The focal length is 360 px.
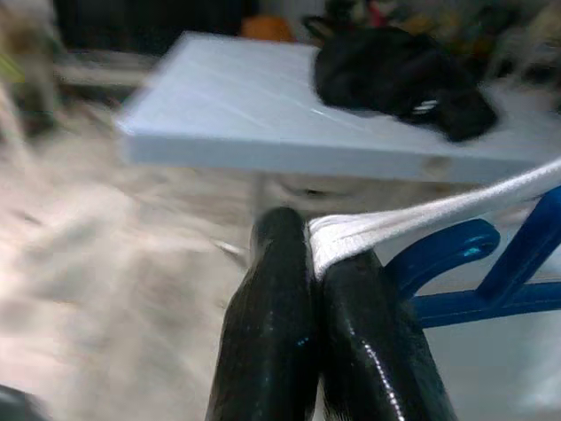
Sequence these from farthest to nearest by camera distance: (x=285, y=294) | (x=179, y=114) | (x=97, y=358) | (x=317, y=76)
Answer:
(x=97, y=358)
(x=317, y=76)
(x=179, y=114)
(x=285, y=294)

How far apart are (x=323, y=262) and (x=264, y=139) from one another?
0.381 metres

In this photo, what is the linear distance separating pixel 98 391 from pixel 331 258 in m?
1.036

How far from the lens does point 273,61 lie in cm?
83.5

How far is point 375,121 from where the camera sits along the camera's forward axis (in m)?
0.545

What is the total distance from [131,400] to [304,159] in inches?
30.98

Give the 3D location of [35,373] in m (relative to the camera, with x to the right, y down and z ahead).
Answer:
(-0.618, 0.412, 0.911)

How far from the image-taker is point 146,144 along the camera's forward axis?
0.425 m

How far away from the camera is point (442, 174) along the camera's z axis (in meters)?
0.495

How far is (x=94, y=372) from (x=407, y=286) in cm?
106.7

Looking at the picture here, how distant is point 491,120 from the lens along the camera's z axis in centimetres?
55.9

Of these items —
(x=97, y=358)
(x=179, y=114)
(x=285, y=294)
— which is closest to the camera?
(x=285, y=294)

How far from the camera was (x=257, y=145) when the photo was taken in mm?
438

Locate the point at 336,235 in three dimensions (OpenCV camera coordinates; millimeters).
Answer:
(12, 5, 77)

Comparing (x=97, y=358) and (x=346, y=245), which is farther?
(x=97, y=358)

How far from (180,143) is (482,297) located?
37.6 cm

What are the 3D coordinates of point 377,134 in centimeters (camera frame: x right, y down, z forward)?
(13.5, -10.7, 50.3)

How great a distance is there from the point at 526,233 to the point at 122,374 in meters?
1.045

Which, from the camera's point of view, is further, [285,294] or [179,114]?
[179,114]

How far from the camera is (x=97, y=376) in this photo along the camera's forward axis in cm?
92.1

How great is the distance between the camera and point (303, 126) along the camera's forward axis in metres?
0.491

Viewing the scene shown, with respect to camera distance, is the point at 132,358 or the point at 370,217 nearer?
the point at 370,217

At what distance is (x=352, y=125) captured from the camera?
0.518 metres
